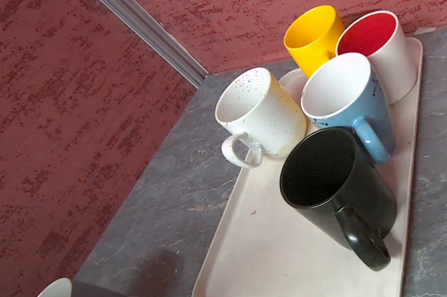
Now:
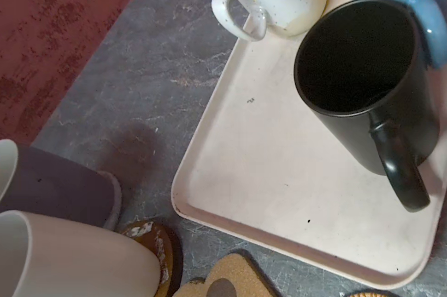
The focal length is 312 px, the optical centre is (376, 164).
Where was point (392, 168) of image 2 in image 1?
[353, 239]
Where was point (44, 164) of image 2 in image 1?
[89, 294]
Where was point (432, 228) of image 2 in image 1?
[399, 284]
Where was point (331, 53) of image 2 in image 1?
[305, 167]
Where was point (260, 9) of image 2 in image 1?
[257, 144]
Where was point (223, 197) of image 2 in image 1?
[234, 296]
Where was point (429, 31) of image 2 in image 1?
[368, 142]
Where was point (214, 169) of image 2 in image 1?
[226, 274]
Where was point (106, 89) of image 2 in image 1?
[135, 226]
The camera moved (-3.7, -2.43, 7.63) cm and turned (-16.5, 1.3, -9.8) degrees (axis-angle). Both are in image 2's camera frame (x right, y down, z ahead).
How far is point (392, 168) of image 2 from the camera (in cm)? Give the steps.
Match in image 1: (353, 239)
Lens distortion: small, but non-square pixels can throw off triangulation
Depth by eye ≈ 17.6 cm
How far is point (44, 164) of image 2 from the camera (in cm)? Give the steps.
Match in image 1: (89, 294)
Lens distortion: small, but non-square pixels can throw off triangulation
Depth by eye ≈ 29.3 cm
